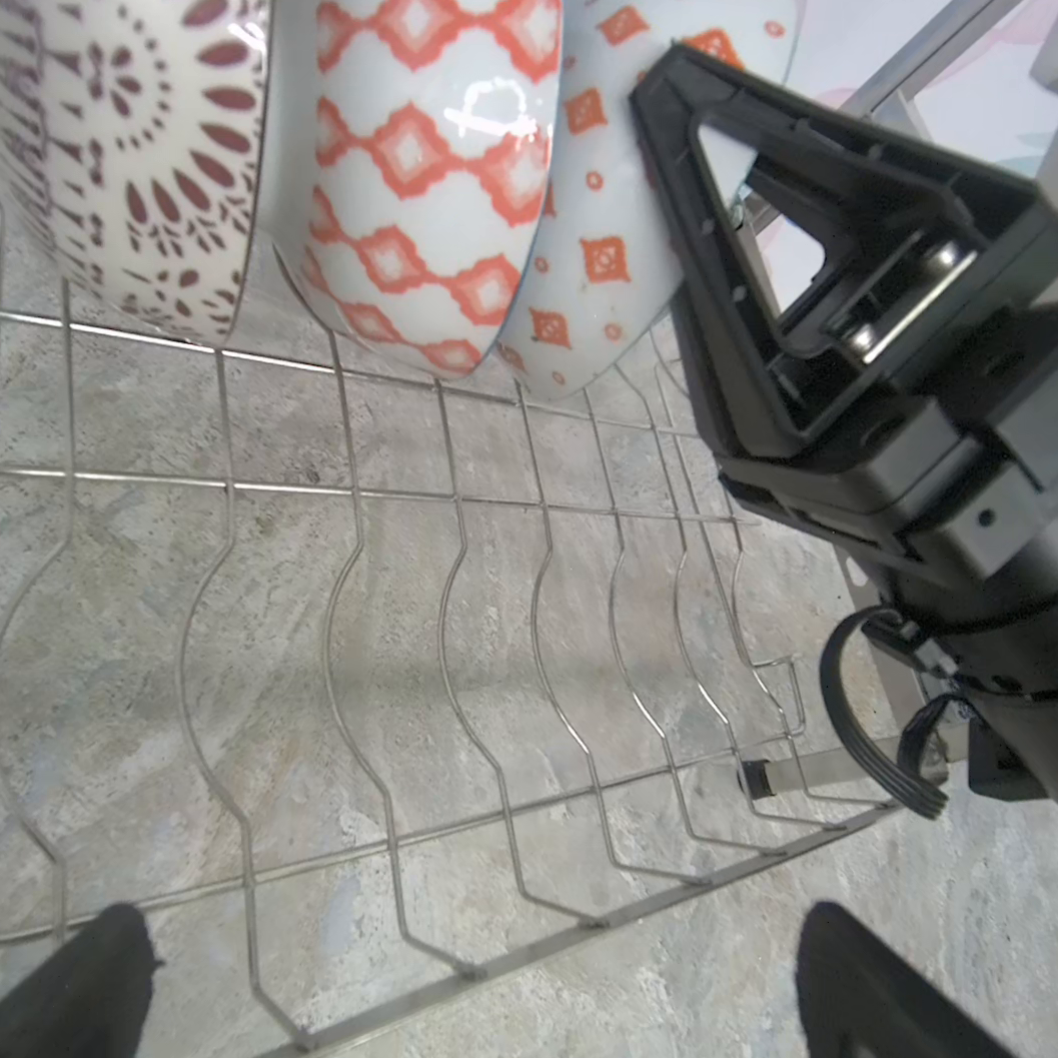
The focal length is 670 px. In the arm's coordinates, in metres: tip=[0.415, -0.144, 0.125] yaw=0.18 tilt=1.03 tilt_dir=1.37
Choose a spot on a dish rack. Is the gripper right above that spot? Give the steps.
Dish rack: pixel (666, 811)
Where the gripper would land: (248, 929)
Error right in the picture ~ 0.164 m
Error up in the picture ~ 0.036 m
Picture right, in the arm's axes = (cos(yaw), sin(yaw)) = (cos(0.18), sin(0.18)) = (0.984, 0.179)
Picture up, in the arm's axes = (-sin(yaw), cos(yaw)) = (-0.179, 0.984)
Move = error right * picture right + error up * picture up = 0.164 * (0.984, 0.179) + 0.036 * (-0.179, 0.984) = (0.155, 0.065) m
New position = tip + move = (0.415, -0.144) + (0.155, 0.065) = (0.570, -0.079) m
Distance to move = sqrt(0.155**2 + 0.065**2) = 0.168 m
Lined up (within 0.02 m)? 0.168 >= 0.02, so no
